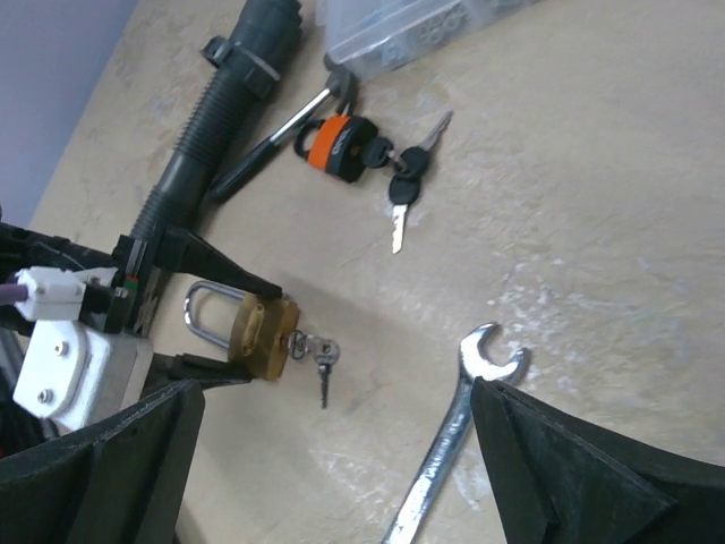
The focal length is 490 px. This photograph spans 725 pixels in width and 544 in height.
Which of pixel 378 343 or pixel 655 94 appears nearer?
pixel 655 94

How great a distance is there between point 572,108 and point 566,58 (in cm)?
3.4

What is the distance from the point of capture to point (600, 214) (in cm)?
25.4

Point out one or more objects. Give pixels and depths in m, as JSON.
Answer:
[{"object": "orange padlock", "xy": [333, 146], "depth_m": 0.346}]

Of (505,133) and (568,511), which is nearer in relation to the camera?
(568,511)

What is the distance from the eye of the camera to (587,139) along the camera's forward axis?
0.882 feet

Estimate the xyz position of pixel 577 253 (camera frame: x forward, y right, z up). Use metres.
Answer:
(0.255, 0.110, 0.010)

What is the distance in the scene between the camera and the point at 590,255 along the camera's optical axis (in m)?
0.25

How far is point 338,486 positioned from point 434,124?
241mm

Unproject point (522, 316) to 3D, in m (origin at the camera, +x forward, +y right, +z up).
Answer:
(0.262, 0.084, -0.024)

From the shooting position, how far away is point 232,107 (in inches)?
16.59

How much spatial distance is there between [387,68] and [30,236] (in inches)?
10.36

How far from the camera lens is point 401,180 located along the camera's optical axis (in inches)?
12.84

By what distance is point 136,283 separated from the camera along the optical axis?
9.63 inches

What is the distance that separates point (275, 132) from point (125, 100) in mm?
360

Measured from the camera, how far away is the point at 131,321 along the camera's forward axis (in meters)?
0.21

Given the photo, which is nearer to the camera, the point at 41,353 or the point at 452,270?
the point at 41,353

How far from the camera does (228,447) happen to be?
0.36 meters
